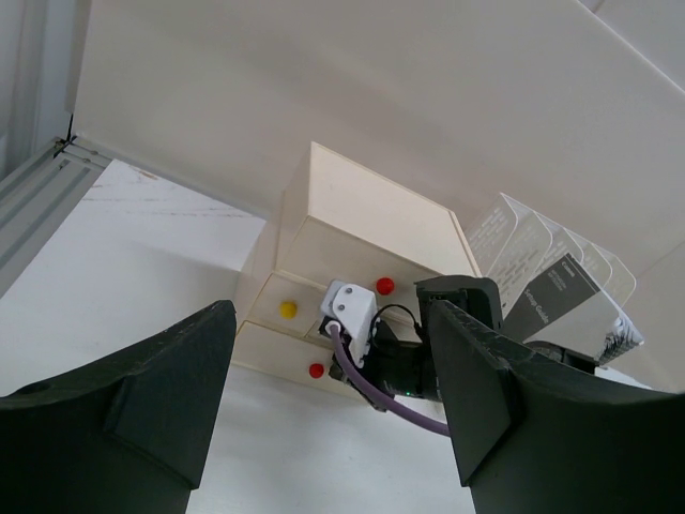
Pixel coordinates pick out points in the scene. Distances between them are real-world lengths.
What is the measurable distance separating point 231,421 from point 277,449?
0.061 meters

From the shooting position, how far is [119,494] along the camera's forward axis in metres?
0.077

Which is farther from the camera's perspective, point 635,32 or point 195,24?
point 635,32

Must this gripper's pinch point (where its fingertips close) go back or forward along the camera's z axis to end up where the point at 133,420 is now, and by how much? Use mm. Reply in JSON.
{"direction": "back", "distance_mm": 69}

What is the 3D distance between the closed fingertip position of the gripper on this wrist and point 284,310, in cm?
31.9

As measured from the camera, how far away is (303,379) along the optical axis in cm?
55.0

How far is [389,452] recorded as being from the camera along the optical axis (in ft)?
1.794

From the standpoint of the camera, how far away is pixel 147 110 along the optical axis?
671mm

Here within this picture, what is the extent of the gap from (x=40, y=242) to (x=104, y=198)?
0.121m

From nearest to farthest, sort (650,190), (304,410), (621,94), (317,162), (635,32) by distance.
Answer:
(317,162) < (304,410) < (635,32) < (621,94) < (650,190)

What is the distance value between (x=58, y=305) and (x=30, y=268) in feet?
0.197

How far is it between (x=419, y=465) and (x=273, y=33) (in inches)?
25.25

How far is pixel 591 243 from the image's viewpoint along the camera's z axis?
77.1 centimetres

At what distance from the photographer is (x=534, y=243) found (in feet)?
2.276

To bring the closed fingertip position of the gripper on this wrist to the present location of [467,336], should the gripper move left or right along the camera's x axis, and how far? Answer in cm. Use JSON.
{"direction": "right", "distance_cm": 3.6}

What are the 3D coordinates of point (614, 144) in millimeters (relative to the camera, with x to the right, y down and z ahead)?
(484, -214, 744)

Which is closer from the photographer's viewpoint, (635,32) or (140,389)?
(140,389)

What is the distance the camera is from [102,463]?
70 millimetres

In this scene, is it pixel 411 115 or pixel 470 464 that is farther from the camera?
pixel 411 115

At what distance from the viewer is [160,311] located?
0.520 metres

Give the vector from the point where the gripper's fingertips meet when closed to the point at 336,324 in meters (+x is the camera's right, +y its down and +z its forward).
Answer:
(-0.002, 0.040, 0.235)

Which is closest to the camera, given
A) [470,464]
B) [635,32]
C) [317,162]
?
[470,464]

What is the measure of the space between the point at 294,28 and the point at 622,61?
51.6cm

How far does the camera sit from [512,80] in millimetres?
667

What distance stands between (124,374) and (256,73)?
2.125ft

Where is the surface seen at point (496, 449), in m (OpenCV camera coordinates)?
(0.031, 0.038, 0.084)

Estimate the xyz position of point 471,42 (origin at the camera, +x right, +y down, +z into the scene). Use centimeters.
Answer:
(19.1, -33.4, 62.9)
